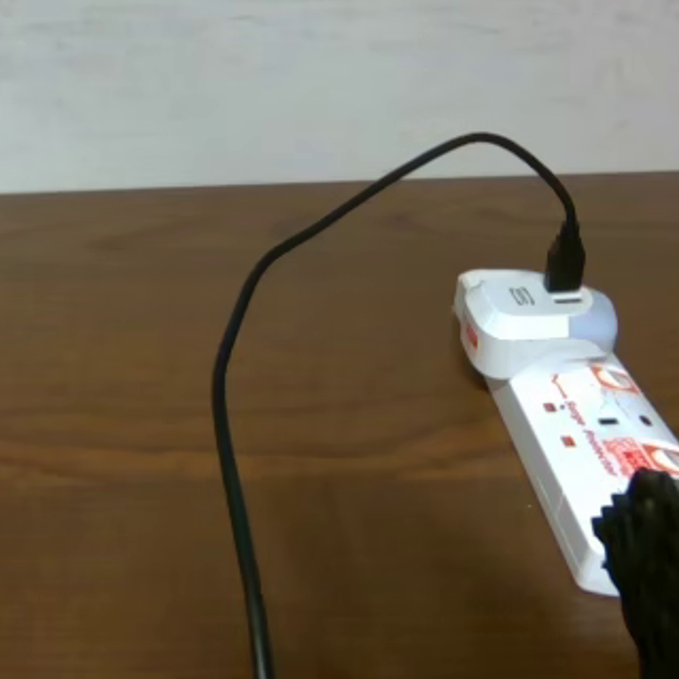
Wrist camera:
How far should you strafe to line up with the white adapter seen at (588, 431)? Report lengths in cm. Right by 14.3 cm.
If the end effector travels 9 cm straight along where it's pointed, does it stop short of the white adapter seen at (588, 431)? Yes.
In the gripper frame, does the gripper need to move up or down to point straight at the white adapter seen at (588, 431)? Down.
